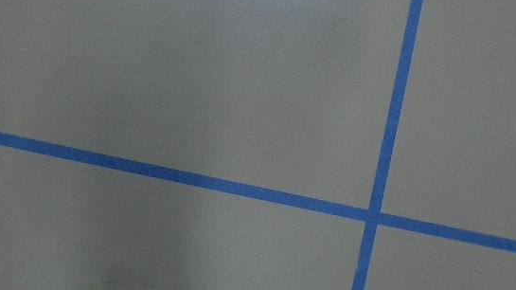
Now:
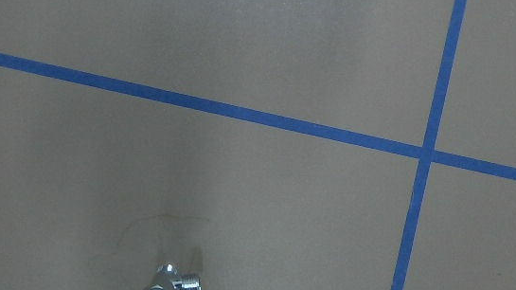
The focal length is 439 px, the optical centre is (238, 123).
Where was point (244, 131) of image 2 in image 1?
[191, 195]
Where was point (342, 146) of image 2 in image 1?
[289, 209]
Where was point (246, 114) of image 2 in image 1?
[193, 177]
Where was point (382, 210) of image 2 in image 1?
[330, 274]
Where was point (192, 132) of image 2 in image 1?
[138, 196]
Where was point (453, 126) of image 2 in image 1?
[398, 188]
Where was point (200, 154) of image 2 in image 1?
[145, 218]
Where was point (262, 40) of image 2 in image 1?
[209, 103]
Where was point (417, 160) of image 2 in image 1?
[363, 223]
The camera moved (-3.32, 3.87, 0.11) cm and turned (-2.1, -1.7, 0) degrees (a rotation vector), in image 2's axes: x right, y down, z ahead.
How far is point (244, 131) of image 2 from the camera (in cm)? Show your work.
In image 1: (191, 195)
Lens distortion: small
Without the rotation = (191, 195) rotated by (2.1, 1.7, 0) degrees = (204, 178)
Disparity in y = 178 - 131 = 47 px
Pixels from centre = 178 - 123 = 55 px
Depth = (focal length * move down - pixels from centre * move ahead) / disparity = (439 * 3.87 - 55 * 0.11) / 47 = (1698.93 - 6.05) / 47 = 1692.88 / 47 = 36.0 cm
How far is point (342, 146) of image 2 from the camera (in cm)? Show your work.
In image 1: (289, 209)
Lens distortion: small
Without the rotation = (289, 209) rotated by (2.1, 1.7, 0) degrees = (302, 193)
Disparity in y = 193 - 146 = 47 px
Pixels from centre = 193 - 123 = 70 px
Depth = (focal length * move down - pixels from centre * move ahead) / disparity = (439 * 3.87 - 70 * 0.11) / 47 = (1698.93 - 7.7) / 47 = 1691.23 / 47 = 36.0 cm
